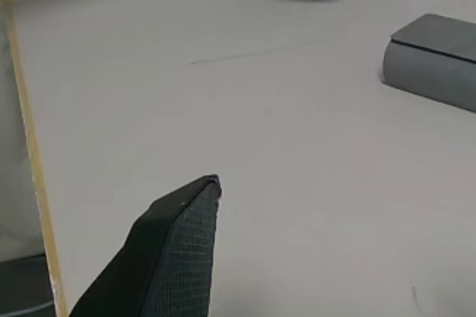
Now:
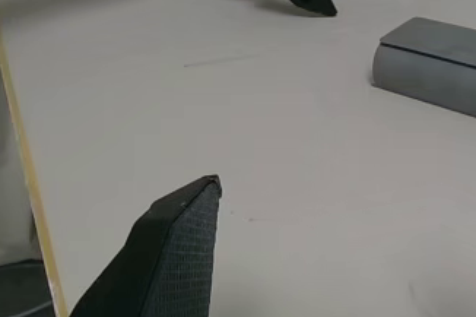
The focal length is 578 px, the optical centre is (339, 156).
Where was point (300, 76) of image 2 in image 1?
[309, 74]
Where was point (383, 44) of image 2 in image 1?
[393, 41]
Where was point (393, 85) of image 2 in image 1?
[403, 83]
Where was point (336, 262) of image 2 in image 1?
[339, 263]
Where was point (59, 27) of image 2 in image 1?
[72, 23]
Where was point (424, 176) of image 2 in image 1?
[432, 176]
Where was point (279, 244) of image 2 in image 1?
[282, 244]
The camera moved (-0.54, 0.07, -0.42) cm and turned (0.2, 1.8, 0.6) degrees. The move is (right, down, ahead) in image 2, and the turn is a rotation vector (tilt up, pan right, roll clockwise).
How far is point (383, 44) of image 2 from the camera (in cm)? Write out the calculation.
In image 1: (393, 41)
Lens distortion: small
Without the rotation = (393, 41) rotated by (-0.2, -1.8, -0.6) degrees = (374, 43)
Disparity in x = 374 − 383 = -9 px, too small to triangulate
Depth by eye ≈ 32.6 cm
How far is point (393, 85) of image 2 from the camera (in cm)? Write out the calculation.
In image 1: (403, 83)
Lens distortion: small
Without the rotation = (403, 83) rotated by (-0.2, -1.8, -0.6) degrees = (384, 85)
Disparity in x = 384 − 393 = -9 px, too small to triangulate
Depth by eye ≈ 33.1 cm
